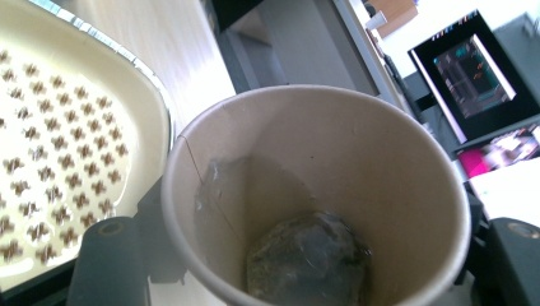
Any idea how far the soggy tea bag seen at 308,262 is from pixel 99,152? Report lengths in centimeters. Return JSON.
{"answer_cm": 13.9}

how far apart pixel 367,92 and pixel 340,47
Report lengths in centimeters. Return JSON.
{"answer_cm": 28.4}

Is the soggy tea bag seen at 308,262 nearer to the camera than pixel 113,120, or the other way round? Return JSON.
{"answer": "soggy tea bag seen at 308,262"}

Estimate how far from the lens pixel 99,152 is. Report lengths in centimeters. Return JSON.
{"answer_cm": 16.3}

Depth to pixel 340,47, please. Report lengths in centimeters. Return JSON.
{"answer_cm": 145.6}

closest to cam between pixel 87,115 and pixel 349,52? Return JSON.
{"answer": "pixel 87,115"}

